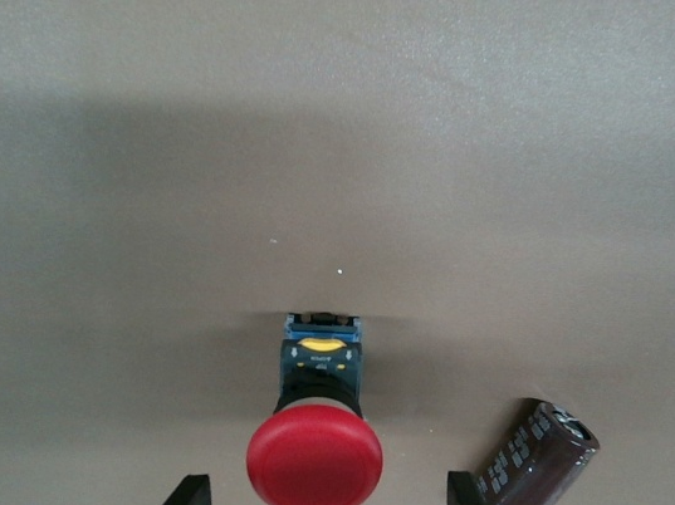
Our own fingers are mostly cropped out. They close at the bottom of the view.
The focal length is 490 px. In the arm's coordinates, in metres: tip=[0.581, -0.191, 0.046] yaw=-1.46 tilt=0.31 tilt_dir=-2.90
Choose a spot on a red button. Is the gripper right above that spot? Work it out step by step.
Red button: pixel (314, 459)
Spot straight below the gripper: (331, 396)
Error right in the image ≈ -0.003 m
Error up in the image ≈ 0.028 m (as if seen from straight overhead; perspective puts the point's pixel below the landing spot)
Image right, in the arm's axes = (cos(yaw), sin(yaw)) = (cos(-1.46), sin(-1.46)) = (0.111, -0.994)
Image up, in the arm's axes = (-sin(yaw), cos(yaw)) = (0.994, 0.111)
Move = error right × image right + error up × image up = -0.003 × (0.111, -0.994) + 0.028 × (0.994, 0.111) = (0.027, 0.006) m
New position = tip + move = (0.581, -0.191) + (0.027, 0.006) = (0.608, -0.185) m
Length of the move = √(0.027² + 0.006²) = 0.028 m
Lined up (within 0.02 m)? 0.028 ≥ 0.02, so no
